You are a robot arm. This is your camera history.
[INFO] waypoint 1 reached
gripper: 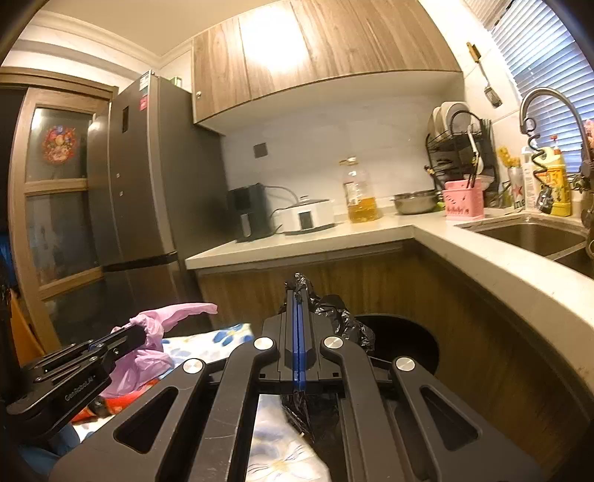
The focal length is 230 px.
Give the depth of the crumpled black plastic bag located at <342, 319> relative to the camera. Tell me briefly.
133 mm.
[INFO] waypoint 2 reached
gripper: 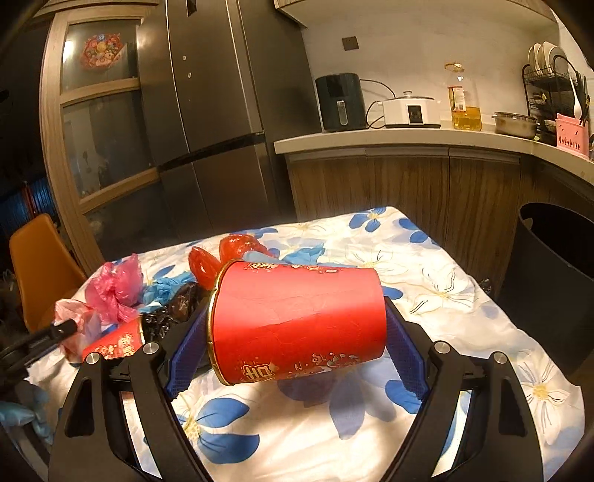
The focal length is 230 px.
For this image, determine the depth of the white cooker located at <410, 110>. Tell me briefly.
Roughly 743 mm.
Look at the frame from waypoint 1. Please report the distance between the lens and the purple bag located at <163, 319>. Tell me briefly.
Looks like 164 mm.
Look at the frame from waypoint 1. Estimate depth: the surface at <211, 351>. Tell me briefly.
Around 479 mm.
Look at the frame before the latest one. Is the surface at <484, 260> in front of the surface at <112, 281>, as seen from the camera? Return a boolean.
True
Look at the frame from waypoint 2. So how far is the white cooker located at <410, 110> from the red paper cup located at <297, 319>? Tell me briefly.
986 mm or so.
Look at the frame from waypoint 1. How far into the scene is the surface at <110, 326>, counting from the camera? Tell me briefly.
The camera is 1076 mm from the surface at <110, 326>.
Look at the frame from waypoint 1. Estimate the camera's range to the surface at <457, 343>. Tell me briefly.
It's 432 mm away.
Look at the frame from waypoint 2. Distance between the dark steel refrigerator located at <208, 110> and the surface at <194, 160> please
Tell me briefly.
~241 mm
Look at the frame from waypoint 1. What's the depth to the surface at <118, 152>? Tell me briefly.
Depth: 846 mm.
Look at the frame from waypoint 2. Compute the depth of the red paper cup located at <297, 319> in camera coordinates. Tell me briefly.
It's 95 mm away.
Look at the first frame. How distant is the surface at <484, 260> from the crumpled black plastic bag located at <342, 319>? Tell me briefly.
Straight line: 303 mm.
